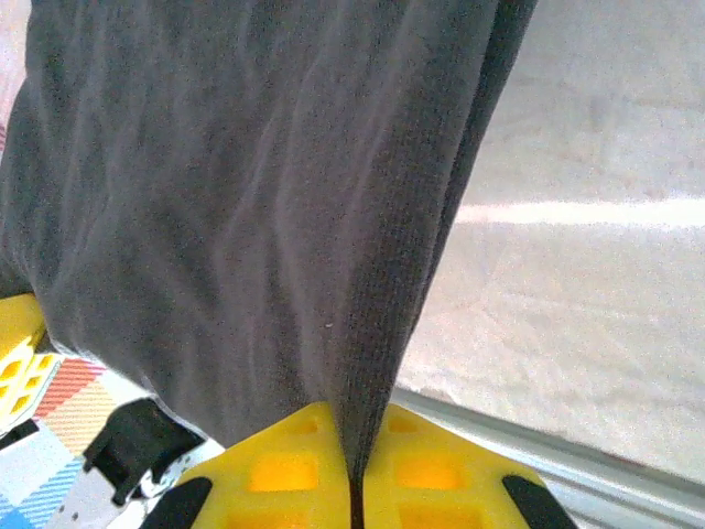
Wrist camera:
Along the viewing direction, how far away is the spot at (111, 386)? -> ~69.3 centimeters
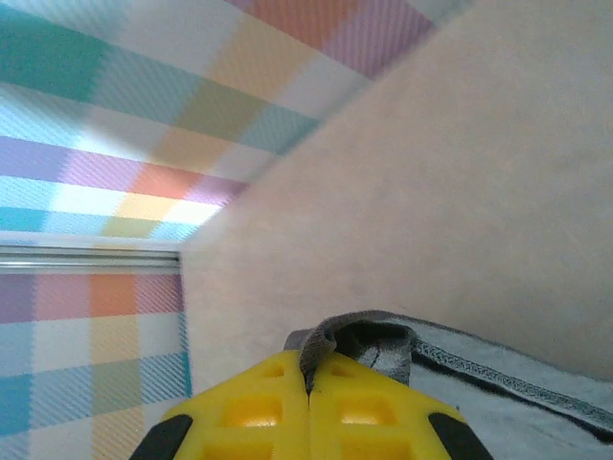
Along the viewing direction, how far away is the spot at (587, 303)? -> ~26.7 centimeters
